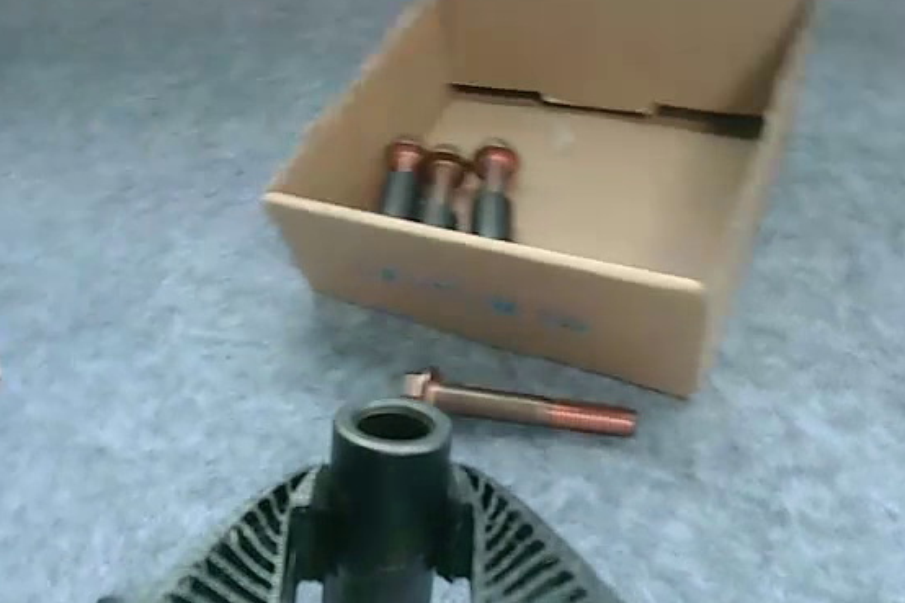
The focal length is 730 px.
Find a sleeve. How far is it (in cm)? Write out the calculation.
Position in the image: (384, 562)
Endpoints: (313, 528), (454, 511)
Apparent size = sqrt((454 - 313)^2 + (528 - 511)^2) = 142 px
Physical size: about 2.1 cm
Distance = focal length * physical size / apparent size = 730 * 2.1 / 142 = 10.8 cm
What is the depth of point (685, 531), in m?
0.208
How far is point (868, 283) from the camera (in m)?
0.247
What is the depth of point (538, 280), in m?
0.220
